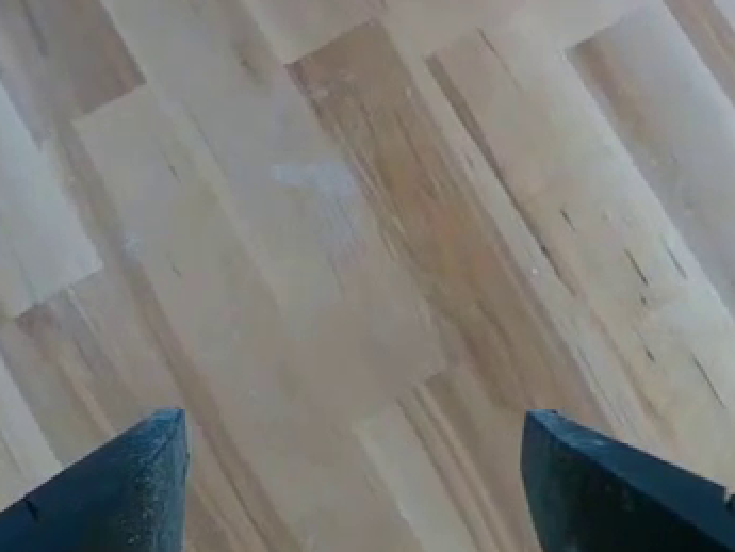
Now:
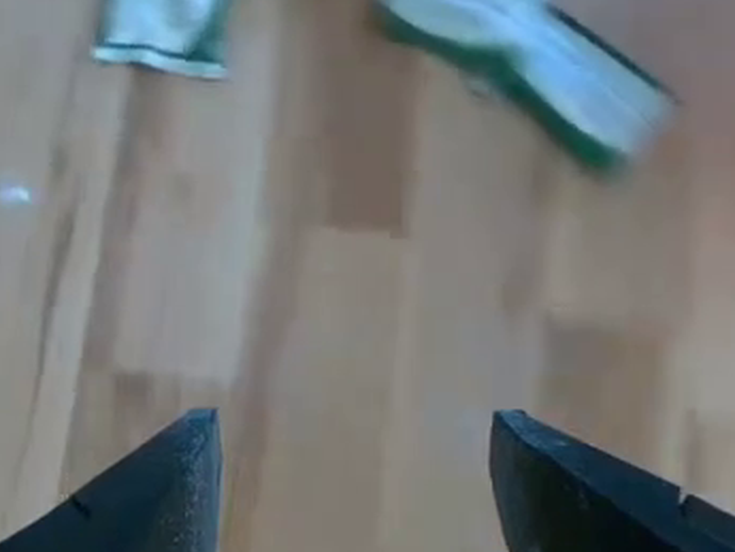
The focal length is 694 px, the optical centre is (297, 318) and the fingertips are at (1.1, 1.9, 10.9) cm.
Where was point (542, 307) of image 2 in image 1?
[278, 63]
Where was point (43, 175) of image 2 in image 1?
out of view
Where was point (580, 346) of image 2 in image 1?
[321, 69]
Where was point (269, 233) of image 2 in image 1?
[51, 148]
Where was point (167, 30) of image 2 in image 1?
out of view
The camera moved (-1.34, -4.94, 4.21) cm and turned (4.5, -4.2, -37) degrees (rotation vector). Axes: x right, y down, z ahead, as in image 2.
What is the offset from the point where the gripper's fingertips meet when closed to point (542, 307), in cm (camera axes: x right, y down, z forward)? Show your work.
In image 1: (278, 63)
Lens distortion: small
With the camera's turn undone = (278, 63) rotated by (-4.5, 4.2, 37) degrees = (464, 172)
Shift in y = 172 - 307 = -135 px
Pixels from centre = 172 - 318 = -146 px
Depth = (focal length * move down - pixels from centre * move ahead) / shift = (694 * (-4.94) - (-146) * 4.21) / (-135) = (-3428.36 - (-614.66)) / (-135) = -2813.7 / (-135) = 20.8 cm
Right of the camera = (x - centre x) * depth / focal length = (542 - 297) * 20.8 / 694 = 7.3 cm
Down from the camera = (y - centre y) * depth / focal length = (307 - 318) * 20.8 / 694 = -0.3 cm
Offset = (right, down, depth) - fingertips = (7.3, -0.3, 20.8) - (1.1, 1.9, 10.9) = (6.2, -2.2, 9.9) cm
Between the fingers? no
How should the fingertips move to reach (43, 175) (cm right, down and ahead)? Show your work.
In image 1: out of view, so can't triangulate
Depth by eye ≈ 20.2 cm
Right of the camera = (x - centre x) * depth / focal length = (43 - 297) * 20.2 / 694 = -7.4 cm
Down from the camera = (y - centre y) * depth / focal length = (175 - 318) * 20.2 / 694 = -4.2 cm
Offset = (right, down, depth) - fingertips = (-7.4, -4.2, 20.2) - (1.1, 1.9, 10.9) = (-8.5, -6.1, 9.3) cm
Between the fingers? no
